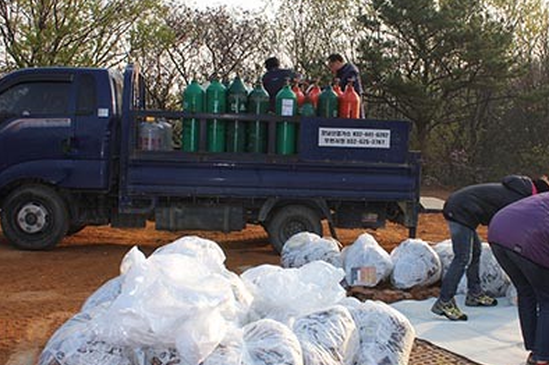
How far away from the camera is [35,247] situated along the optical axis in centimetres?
842

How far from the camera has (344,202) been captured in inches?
324

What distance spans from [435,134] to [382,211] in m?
14.3

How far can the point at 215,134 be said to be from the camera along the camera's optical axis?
7839 millimetres

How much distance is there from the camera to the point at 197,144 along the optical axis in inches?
308

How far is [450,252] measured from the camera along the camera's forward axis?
6.66 meters

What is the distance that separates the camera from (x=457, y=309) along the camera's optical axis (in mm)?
5464

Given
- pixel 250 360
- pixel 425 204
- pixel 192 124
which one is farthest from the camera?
pixel 425 204

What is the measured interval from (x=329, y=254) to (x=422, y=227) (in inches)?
220

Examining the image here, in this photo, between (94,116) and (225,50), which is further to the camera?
(225,50)

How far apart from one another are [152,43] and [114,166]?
13.9m

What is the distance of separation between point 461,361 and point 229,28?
19903 millimetres

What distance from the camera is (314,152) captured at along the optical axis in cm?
788

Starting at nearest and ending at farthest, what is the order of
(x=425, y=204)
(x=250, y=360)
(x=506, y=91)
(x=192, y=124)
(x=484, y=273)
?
(x=250, y=360) → (x=484, y=273) → (x=192, y=124) → (x=425, y=204) → (x=506, y=91)

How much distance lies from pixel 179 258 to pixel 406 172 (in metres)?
4.73

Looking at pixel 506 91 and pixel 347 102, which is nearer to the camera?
pixel 347 102

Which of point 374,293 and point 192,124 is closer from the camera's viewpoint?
point 374,293

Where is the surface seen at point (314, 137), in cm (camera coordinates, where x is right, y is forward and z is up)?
(47, 784, 53)

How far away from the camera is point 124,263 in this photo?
156 inches

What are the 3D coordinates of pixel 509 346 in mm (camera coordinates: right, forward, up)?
(1687, 4719, -1178)

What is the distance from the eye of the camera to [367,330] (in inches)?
159

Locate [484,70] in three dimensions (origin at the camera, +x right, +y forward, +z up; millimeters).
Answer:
(6111, 19109, 3274)

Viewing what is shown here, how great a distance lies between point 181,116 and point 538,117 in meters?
15.5
